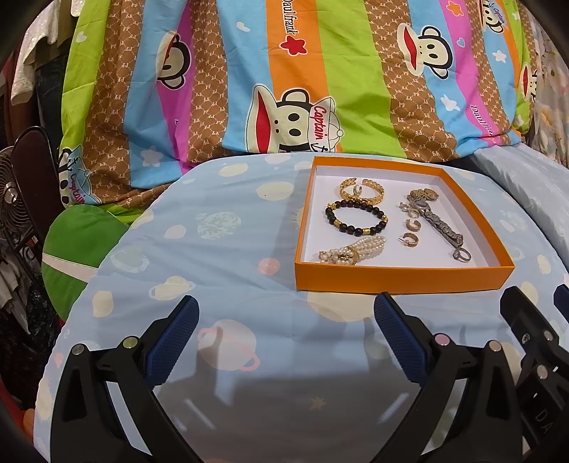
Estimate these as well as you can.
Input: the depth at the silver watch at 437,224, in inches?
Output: 7.9 inches
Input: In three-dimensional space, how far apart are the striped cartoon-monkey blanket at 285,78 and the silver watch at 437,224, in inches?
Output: 16.8 inches
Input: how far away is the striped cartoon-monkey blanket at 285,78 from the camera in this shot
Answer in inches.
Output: 16.0 inches
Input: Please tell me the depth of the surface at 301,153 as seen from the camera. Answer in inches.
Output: 15.2 inches
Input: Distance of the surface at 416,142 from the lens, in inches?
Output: 15.8 inches
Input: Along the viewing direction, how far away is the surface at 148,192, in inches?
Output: 18.2 inches
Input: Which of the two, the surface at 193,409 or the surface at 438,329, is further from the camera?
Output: the surface at 438,329
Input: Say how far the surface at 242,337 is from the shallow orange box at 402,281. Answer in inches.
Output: 4.8 inches
